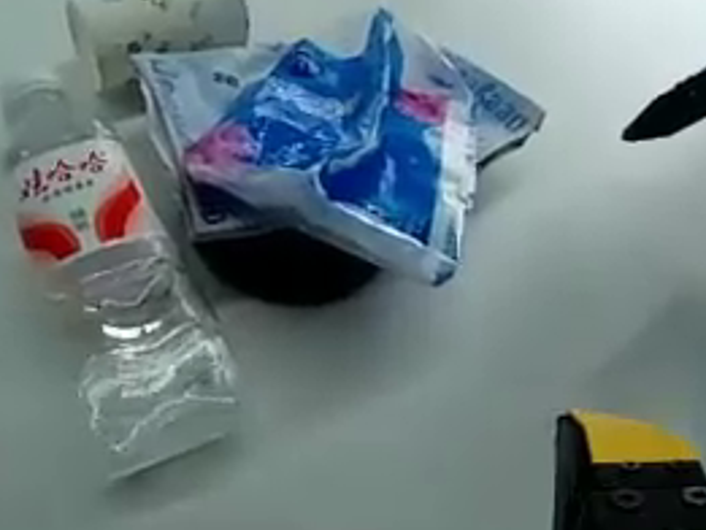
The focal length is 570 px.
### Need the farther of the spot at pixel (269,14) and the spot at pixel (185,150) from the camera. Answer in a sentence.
That's the spot at pixel (269,14).

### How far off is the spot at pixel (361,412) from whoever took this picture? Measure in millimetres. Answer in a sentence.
I'd estimate 232 millimeters.

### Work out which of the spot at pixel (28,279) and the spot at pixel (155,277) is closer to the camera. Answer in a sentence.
The spot at pixel (155,277) is in front.

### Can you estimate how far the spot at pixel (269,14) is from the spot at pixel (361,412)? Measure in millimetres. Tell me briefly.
Around 266 millimeters.

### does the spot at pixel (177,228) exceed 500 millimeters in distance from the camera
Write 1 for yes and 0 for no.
0

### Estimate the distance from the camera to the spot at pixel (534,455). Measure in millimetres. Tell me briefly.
245 millimeters or so.

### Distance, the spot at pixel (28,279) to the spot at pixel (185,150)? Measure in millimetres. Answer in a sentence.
I'd say 88 millimeters.

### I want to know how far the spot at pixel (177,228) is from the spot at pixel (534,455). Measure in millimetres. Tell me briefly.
Looks like 195 millimeters.

